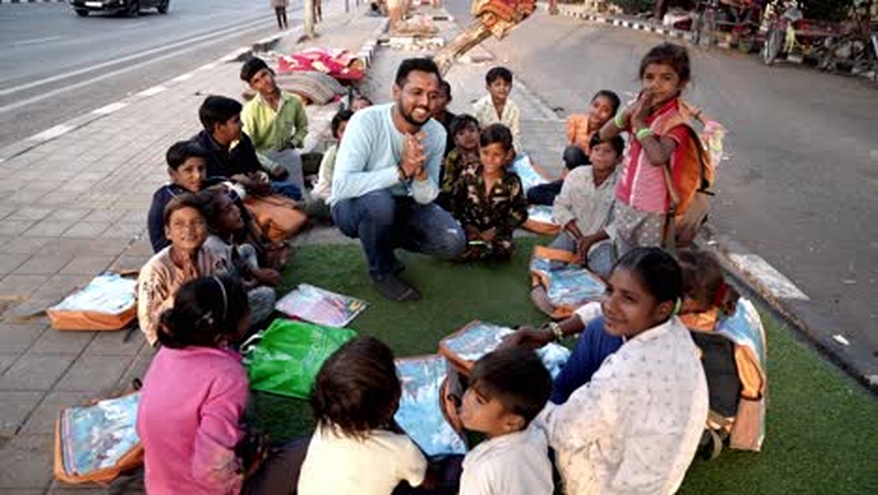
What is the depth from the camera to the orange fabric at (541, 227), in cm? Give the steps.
Edges: (522, 224), (559, 231)
Actual size across the view ~ 28.1 cm
Size in the image = sqrt((559 - 522)**2 + (231 - 224)**2) = 38 px
Focal length ~ 640 px
Distance from the camera = focal length * actual size / size in the image = 640 * 28.1 / 38 = 473.3 cm
